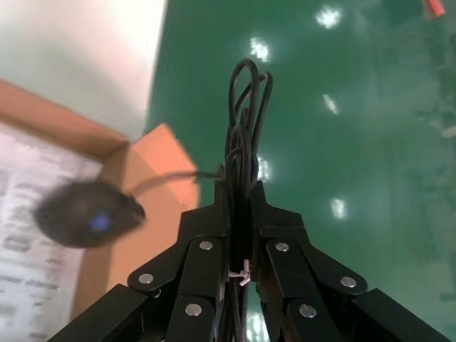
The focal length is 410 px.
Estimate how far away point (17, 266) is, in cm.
35.7
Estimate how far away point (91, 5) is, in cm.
49.0
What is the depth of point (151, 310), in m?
0.096
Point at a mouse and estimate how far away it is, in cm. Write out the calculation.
Pixel: (86, 213)
Endpoints: (33, 215), (145, 215)
Size in the image = 145 - 33 = 112 px
Physical size: about 10.5 cm
Distance from the camera = focal length * physical size / size in the image = 410 * 10.5 / 112 = 38.4 cm
